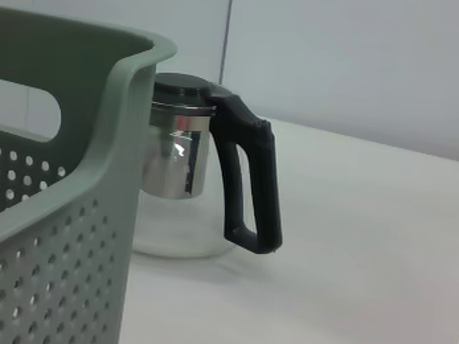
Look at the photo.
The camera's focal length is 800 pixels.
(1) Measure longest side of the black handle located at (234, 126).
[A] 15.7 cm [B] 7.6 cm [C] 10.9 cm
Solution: C
